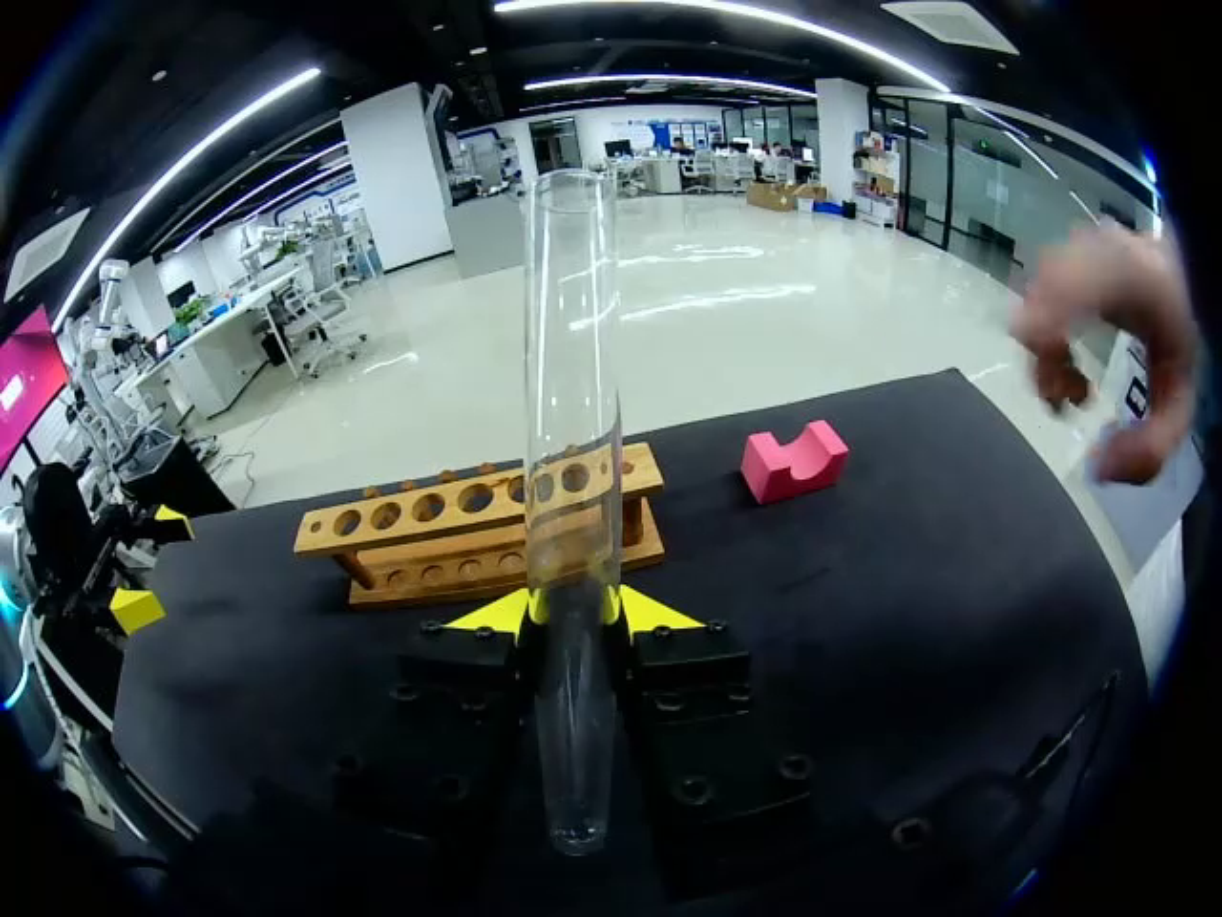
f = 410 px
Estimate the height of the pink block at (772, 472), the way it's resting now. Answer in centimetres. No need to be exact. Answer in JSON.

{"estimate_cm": 4}

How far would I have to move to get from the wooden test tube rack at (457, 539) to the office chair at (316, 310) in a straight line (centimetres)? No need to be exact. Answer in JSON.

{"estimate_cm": 310}

